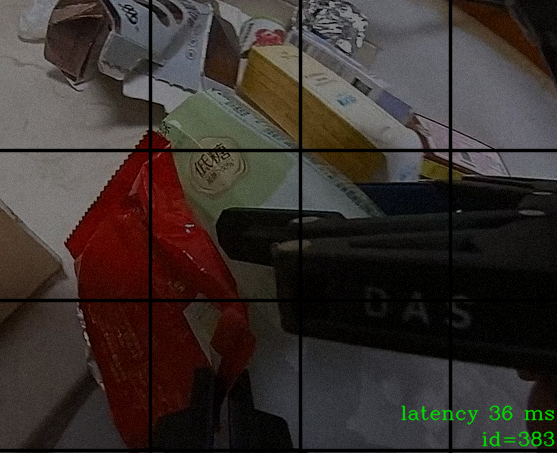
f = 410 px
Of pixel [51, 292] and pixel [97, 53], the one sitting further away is pixel [97, 53].
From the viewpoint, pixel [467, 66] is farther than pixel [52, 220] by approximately 18.1 centimeters.
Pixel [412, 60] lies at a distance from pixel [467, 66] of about 6.0 centimeters.
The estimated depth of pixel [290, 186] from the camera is 13.2 centimeters.
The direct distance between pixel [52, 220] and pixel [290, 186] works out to 14.0 centimeters.
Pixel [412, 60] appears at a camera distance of 40.1 centimeters.
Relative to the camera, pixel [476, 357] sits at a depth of 6.8 centimeters.
